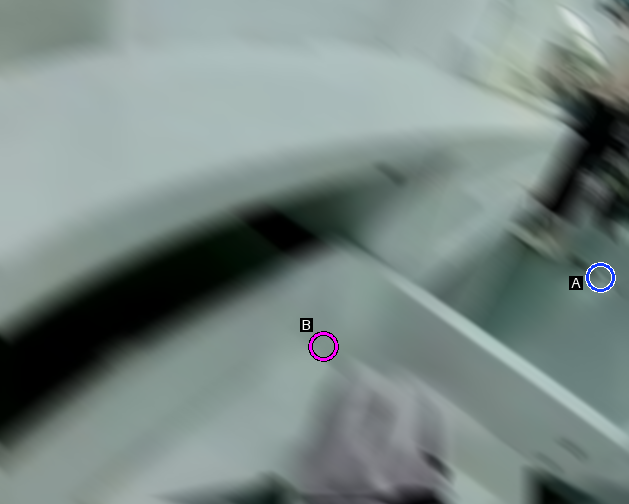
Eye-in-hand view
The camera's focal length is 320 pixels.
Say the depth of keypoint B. About 11.4 inches
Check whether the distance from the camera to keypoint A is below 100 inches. Yes
